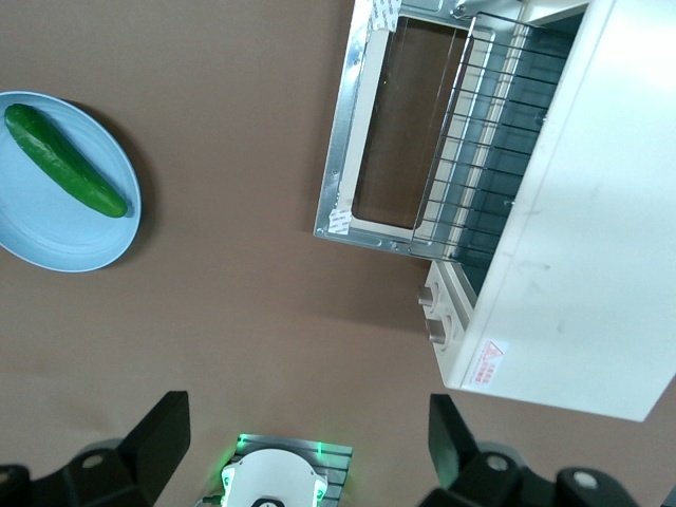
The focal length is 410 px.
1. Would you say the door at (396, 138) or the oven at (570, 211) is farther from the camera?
door
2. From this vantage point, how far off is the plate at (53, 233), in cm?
54.3
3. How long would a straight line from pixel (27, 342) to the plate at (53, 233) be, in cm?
20.7
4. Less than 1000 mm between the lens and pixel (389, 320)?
Yes.
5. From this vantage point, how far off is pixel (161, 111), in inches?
18.9
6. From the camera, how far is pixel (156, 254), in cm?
55.7
